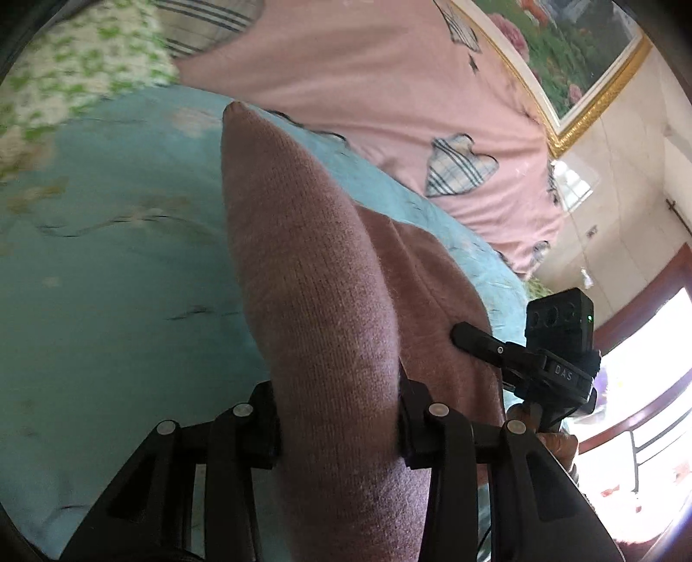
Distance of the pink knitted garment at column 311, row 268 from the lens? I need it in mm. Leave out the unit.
92
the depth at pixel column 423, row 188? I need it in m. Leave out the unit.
0.533
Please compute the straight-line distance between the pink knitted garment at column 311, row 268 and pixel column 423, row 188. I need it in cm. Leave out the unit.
52.6
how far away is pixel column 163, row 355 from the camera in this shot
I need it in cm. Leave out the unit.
15.3
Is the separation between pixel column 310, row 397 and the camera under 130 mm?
Yes
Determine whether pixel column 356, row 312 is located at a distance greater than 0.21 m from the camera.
No
